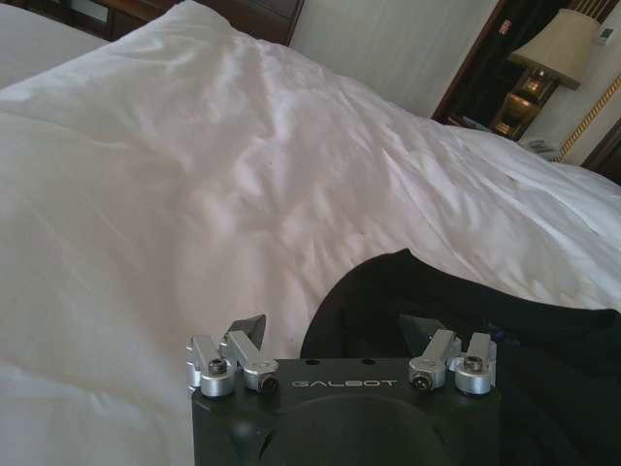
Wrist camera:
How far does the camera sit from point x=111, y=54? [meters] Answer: 0.455 metres
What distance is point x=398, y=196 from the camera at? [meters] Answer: 0.539 metres
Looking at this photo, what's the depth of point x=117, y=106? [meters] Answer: 0.358 metres
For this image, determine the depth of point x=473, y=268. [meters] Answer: 0.441 metres
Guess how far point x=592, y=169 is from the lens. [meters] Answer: 1.956 metres
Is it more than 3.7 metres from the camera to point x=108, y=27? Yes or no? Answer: no
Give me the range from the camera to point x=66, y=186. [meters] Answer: 0.215 metres
